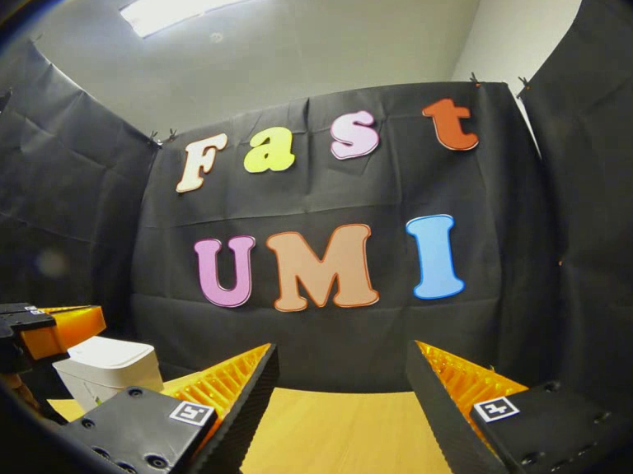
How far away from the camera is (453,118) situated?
89.6 cm

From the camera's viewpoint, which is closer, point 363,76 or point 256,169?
point 256,169

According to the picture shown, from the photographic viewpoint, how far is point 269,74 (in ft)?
6.087

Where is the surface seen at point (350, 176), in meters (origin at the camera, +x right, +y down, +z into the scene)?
(0.122, -0.250, 0.953)

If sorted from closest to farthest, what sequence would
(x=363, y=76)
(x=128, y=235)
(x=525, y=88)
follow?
(x=525, y=88), (x=128, y=235), (x=363, y=76)

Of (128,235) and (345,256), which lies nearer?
(345,256)

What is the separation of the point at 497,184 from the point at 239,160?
103.6cm

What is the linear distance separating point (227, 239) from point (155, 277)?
45.5 cm

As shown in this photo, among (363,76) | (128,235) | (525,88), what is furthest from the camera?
(363,76)

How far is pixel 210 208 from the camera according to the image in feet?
3.580

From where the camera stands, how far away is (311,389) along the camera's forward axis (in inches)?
30.89

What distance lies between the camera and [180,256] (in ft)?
3.519

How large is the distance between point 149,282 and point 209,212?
1.630 feet

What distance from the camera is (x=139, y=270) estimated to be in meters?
1.145

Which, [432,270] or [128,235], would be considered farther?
[128,235]

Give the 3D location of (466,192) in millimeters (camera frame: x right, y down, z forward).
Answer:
(506, -179, 811)

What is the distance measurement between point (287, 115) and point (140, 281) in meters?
1.144

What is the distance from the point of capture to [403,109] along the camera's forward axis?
97.7cm

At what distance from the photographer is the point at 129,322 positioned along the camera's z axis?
42.94 inches

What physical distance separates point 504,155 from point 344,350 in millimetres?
949

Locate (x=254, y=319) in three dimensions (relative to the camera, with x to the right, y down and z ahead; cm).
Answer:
(-22.4, 33.0, 90.8)

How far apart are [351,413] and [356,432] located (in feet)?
0.361

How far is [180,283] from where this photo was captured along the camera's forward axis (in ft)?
3.387
